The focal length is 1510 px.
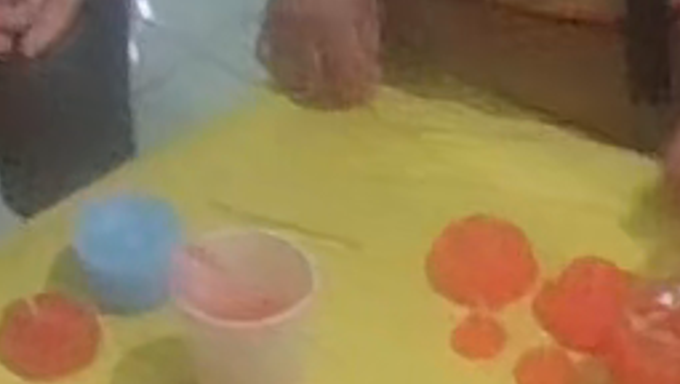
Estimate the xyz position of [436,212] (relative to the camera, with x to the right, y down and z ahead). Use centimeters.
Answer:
(5.6, 1.1, 89.4)

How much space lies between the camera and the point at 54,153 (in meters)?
1.312

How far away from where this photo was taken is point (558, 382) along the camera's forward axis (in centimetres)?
82.0

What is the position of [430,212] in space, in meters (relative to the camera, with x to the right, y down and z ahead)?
(0.053, 0.011, 0.893)

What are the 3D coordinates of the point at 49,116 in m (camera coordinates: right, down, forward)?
(-0.253, -0.066, 1.298)

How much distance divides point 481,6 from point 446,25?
2.8 cm

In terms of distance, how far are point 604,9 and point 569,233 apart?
0.136 metres

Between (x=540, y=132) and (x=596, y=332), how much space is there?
0.512ft

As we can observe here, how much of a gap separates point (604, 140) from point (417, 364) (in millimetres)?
207

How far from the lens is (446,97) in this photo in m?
0.973

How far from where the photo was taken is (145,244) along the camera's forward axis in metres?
0.849

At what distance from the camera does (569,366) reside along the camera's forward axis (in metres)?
0.827

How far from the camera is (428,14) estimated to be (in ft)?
3.143

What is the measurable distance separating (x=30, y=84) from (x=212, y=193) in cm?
46.5

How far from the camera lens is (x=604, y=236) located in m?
0.894

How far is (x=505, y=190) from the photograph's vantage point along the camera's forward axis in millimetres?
908

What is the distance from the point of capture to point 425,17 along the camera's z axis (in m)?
0.959

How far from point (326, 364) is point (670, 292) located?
19.0 centimetres
